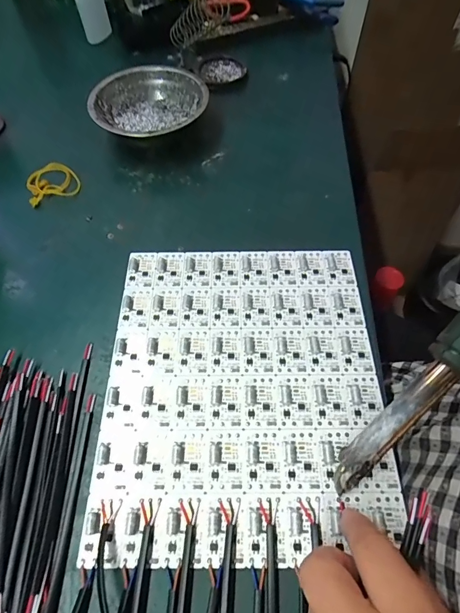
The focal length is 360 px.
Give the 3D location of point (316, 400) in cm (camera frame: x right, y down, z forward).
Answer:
(6.4, 6.9, 26.7)

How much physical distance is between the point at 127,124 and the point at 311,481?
0.395m

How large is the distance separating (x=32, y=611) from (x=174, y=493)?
3.79 inches

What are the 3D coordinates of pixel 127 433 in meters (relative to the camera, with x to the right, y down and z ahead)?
(-0.073, 0.090, 0.257)

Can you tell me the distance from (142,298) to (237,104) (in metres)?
0.285

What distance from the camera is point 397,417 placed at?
0.211m

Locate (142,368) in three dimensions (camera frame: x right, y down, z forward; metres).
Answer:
(-0.068, 0.048, 0.281)

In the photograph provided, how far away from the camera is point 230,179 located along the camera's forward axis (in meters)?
0.388

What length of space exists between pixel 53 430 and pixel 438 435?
0.268m

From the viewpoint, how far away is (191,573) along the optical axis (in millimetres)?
217

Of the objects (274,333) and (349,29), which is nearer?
(274,333)

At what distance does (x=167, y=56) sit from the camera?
0.493 m

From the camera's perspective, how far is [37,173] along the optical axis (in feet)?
1.258

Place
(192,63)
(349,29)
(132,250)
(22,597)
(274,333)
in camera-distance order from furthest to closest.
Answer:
(349,29)
(192,63)
(132,250)
(274,333)
(22,597)

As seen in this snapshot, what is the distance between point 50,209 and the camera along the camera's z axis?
1.195 ft

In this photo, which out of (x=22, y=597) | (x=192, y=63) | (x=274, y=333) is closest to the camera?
(x=22, y=597)

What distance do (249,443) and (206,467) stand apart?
0.033 m

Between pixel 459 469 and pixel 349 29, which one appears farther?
pixel 349 29

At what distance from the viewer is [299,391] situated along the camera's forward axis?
0.272m

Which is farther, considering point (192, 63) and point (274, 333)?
point (192, 63)

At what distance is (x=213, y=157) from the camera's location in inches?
16.09

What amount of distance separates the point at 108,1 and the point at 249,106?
0.292 metres

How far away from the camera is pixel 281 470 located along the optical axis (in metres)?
0.245
